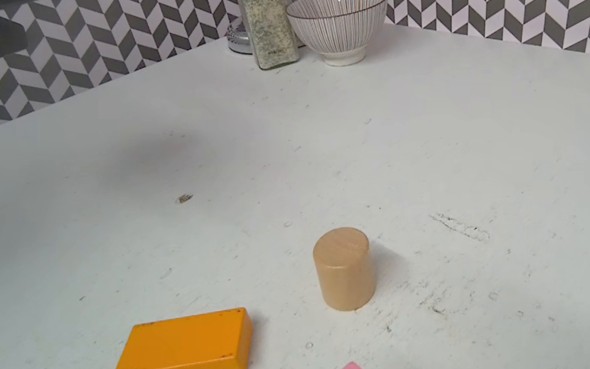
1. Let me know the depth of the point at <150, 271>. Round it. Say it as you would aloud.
Twenty-eight centimetres.
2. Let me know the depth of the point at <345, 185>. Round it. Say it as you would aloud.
Thirty-one centimetres.
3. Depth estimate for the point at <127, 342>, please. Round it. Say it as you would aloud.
Twenty-two centimetres.
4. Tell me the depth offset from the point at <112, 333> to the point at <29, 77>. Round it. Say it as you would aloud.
Thirty-eight centimetres.
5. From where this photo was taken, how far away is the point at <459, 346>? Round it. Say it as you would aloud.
Nineteen centimetres.
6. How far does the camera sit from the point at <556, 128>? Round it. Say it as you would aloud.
Thirty-one centimetres.
